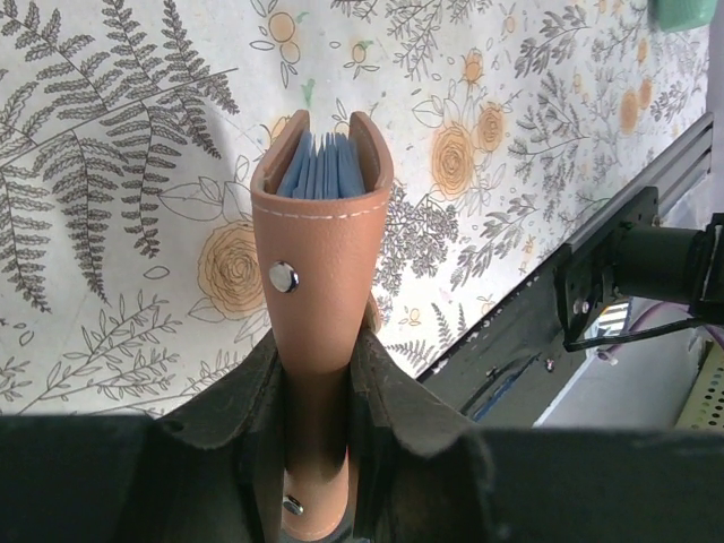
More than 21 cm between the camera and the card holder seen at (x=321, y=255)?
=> Nope
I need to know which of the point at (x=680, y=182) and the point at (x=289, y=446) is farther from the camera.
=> The point at (x=680, y=182)
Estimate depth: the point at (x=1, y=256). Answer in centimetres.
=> 13.9 cm
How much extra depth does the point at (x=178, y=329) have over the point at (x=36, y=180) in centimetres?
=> 3.9 cm
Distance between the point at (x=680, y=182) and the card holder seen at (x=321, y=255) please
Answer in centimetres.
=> 61.6 cm
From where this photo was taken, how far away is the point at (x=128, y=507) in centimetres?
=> 2.9 cm
